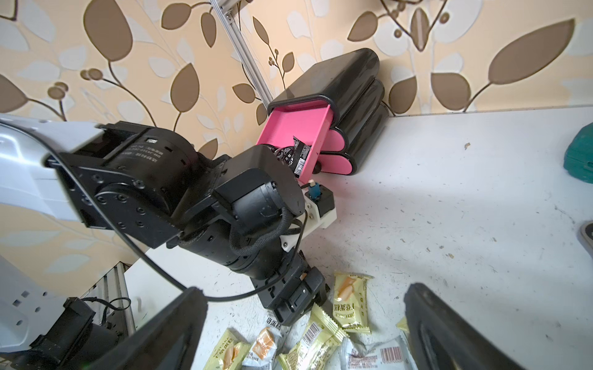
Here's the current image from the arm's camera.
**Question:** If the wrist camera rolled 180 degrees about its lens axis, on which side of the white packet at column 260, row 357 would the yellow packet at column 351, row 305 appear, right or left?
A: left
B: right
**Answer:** A

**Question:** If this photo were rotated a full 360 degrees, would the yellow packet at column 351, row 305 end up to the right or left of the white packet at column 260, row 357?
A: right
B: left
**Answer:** A

